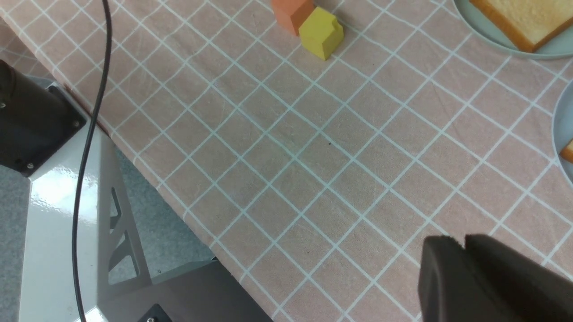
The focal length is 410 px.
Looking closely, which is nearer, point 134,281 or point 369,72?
point 369,72

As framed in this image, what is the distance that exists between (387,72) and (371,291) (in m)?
0.234

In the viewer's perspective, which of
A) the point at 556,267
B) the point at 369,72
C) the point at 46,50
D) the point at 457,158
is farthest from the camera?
the point at 46,50

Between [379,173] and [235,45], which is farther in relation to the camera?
[235,45]

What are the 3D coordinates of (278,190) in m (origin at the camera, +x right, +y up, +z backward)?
(-0.018, -0.024, -0.431)

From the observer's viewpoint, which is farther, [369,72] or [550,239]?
[369,72]

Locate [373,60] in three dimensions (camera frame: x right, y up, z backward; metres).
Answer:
(0.088, 0.122, -0.459)

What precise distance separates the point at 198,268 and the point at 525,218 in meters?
0.515

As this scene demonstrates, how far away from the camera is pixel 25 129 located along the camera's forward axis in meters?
0.446

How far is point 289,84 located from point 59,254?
0.336m

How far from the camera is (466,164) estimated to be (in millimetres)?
402

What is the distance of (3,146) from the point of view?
1.461ft

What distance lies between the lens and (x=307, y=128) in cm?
44.8

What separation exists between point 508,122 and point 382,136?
124 millimetres

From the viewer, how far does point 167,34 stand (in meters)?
0.528

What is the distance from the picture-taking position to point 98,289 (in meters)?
0.502

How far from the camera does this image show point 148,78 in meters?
0.511

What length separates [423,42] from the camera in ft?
1.489

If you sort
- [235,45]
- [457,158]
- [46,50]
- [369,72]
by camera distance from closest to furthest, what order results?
[457,158] → [369,72] → [235,45] → [46,50]

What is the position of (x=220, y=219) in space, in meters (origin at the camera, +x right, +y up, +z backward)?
(-0.080, -0.055, -0.433)

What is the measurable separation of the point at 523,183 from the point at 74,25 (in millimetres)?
592

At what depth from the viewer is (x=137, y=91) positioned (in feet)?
1.667

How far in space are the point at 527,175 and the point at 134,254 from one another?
514 millimetres
